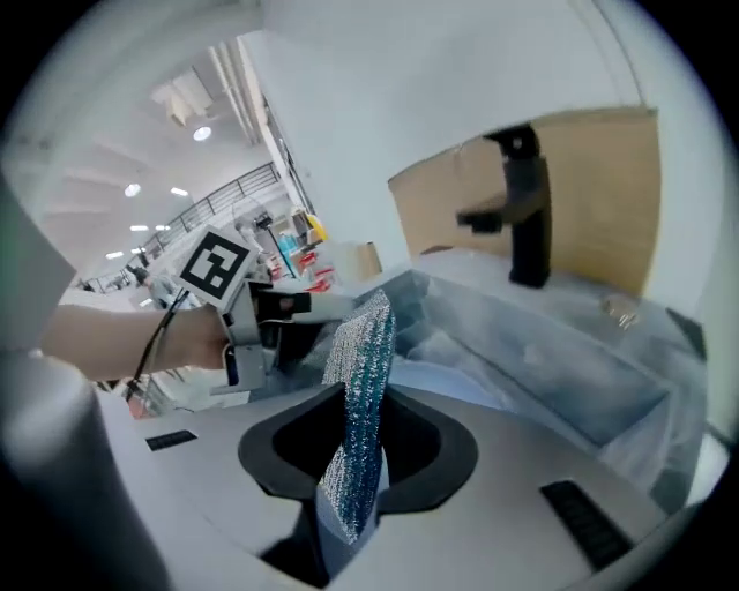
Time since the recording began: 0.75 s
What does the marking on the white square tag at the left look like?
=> It is a black and white blocky pattern, like a fiducial marker.
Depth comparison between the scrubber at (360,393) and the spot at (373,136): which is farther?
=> The spot at (373,136) is further away.
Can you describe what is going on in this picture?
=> A gripper with dark jaws is holding a sparkly, ridged pad in front of a translucent grey container. On the left, a person's arm reaches in beside another device with a square marker on it. A large bright indoor space with ceiling lights and a railing is visible in the background.
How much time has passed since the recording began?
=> 0.75 s
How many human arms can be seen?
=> One
